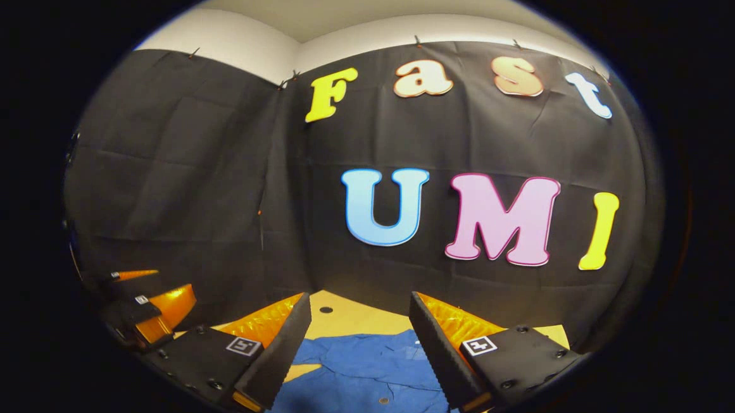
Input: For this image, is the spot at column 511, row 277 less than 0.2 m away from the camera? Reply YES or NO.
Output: NO
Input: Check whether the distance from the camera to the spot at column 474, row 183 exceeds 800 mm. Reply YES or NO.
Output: NO
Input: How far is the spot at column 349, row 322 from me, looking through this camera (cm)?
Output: 61.8
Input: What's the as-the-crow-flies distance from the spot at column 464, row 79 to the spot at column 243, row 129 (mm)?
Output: 1057
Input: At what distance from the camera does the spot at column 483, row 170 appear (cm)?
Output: 54.1
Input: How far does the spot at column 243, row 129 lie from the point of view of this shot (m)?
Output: 0.845
